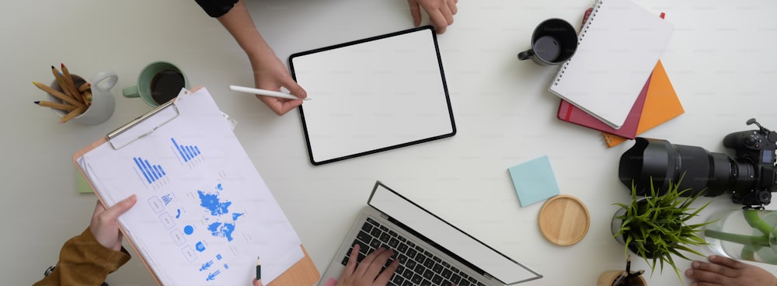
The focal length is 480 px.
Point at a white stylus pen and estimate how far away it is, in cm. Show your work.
Pixel: (265, 92)
Opposite edges: (229, 87), (309, 99)
Size in pixels = √((309 - 229)² + (99 - 87)²) = 81 px
Actual size ≈ 14.1 cm
Distance from the camera = focal length × actual size / size in pixels = 480 × 14.1 / 81 = 83.6 cm
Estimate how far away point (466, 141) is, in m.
0.93
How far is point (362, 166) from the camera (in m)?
0.92
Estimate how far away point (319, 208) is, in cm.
92.1
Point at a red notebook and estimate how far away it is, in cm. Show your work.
Pixel: (601, 126)
Opposite edges: (559, 118), (641, 115)
Size in pixels = √((641 - 559)² + (118 - 115)²) = 82 px
Actual size ≈ 15.8 cm
Distance from the camera = focal length × actual size / size in pixels = 480 × 15.8 / 82 = 92.5 cm
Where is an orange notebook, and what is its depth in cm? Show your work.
Pixel: (653, 106)
Opposite edges: (611, 146), (671, 83)
Size in pixels = √((671 - 611)² + (146 - 83)²) = 87 px
Actual size ≈ 16.7 cm
Distance from the camera = focal length × actual size / size in pixels = 480 × 16.7 / 87 = 92.1 cm
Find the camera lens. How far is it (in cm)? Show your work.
Pixel: (681, 165)
Opposite edges: (621, 162), (753, 176)
Size in pixels = √((753 - 621)² + (176 - 162)²) = 133 px
Actual size ≈ 24.1 cm
Distance from the camera = focal length × actual size / size in pixels = 480 × 24.1 / 133 = 87.0 cm
